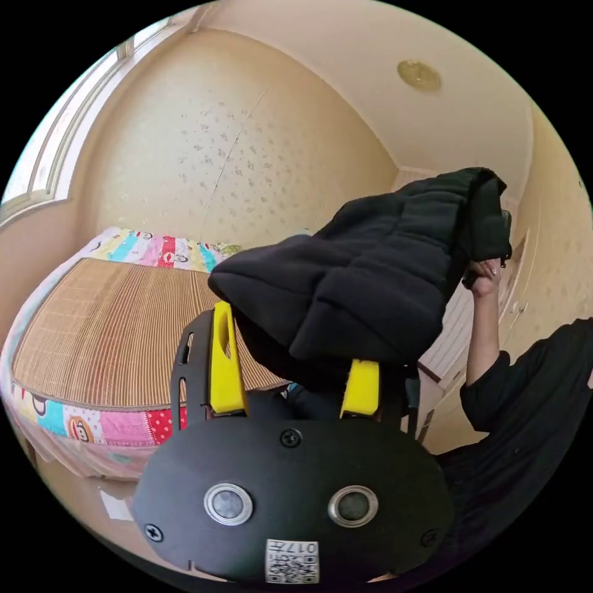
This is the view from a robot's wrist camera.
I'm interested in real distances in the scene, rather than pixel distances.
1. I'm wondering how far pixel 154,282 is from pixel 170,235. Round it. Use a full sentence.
From pixel 170,235 to pixel 154,282 it is 1.1 m.
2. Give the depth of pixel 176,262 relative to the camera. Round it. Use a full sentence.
The camera sees pixel 176,262 at a depth of 1.1 m.
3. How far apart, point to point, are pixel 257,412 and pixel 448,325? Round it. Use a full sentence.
Taking depth into account, pixel 257,412 and pixel 448,325 are 3.0 m apart.
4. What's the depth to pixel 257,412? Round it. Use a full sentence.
Looking through the camera, pixel 257,412 is about 0.3 m away.
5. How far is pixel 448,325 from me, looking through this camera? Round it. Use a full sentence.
Looking through the camera, pixel 448,325 is about 2.1 m away.
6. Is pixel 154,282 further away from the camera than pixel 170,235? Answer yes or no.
No
